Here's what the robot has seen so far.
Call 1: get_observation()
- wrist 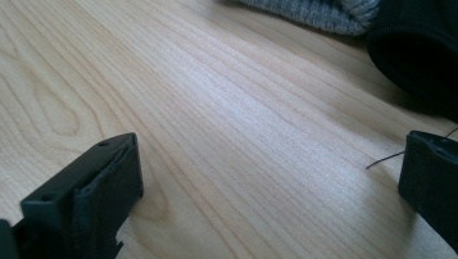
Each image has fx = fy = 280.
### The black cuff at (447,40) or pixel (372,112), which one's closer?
black cuff at (447,40)

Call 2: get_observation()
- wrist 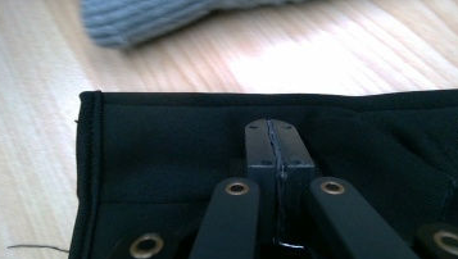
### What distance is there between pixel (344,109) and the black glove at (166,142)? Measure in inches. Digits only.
2.5

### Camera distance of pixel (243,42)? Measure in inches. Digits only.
5.2

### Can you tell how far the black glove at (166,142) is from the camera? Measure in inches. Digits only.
3.8

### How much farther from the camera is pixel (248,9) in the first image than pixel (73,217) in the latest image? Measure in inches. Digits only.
1.0

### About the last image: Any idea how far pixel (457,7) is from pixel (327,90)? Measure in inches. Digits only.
3.3

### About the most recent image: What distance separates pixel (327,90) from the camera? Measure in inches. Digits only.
4.3

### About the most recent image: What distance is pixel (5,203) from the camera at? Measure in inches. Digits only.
4.7

